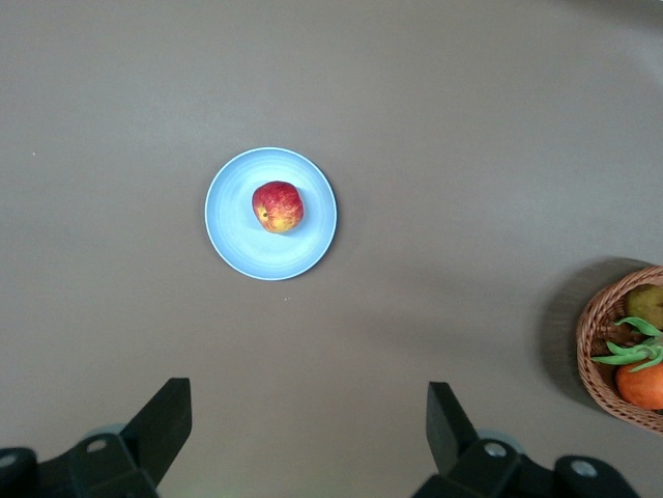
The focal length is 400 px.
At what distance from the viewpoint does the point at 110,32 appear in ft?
1.970

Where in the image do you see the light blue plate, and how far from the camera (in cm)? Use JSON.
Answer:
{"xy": [239, 239], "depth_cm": 62.5}

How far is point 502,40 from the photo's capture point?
589 mm

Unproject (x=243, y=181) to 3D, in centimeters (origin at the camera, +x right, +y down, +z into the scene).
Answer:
(-13.9, -11.0, 61.4)

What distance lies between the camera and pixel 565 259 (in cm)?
62.7

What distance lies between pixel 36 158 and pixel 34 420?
1.448 feet

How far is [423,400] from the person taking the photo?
66.2 cm

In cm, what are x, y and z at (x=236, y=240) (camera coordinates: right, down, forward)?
(-15.2, -2.1, 62.4)

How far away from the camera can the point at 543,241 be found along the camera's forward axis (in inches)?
24.58

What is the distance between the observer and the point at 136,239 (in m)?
0.639

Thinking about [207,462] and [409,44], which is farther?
[207,462]

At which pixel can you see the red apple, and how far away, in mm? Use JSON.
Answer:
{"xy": [278, 205], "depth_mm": 550}

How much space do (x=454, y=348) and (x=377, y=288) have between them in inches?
6.26

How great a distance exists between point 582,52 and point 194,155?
60.3 cm

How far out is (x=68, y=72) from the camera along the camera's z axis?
0.609m

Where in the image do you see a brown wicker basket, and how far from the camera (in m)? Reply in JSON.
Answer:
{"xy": [592, 351], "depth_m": 0.606}

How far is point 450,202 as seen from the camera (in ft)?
2.035

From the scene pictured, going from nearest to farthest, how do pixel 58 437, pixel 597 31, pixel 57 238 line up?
pixel 597 31
pixel 57 238
pixel 58 437

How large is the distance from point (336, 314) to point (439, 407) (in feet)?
1.703

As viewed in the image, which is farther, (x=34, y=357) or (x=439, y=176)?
(x=34, y=357)
